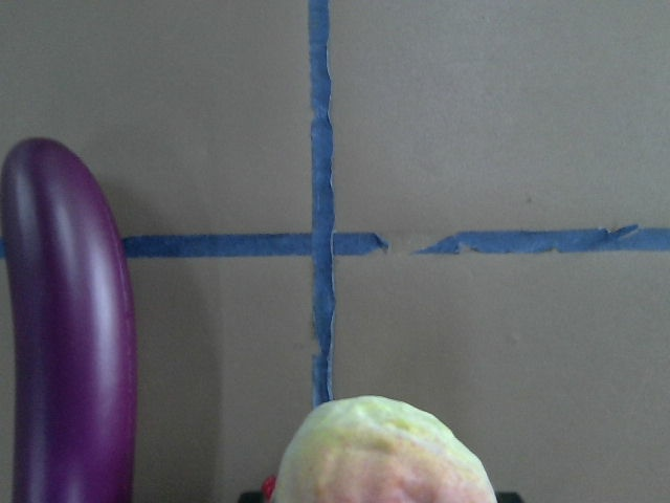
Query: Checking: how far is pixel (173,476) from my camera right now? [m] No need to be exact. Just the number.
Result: 0.21
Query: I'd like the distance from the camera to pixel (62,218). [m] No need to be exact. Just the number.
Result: 0.19
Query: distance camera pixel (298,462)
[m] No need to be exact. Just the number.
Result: 0.17
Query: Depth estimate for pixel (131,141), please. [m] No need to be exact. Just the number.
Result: 0.24
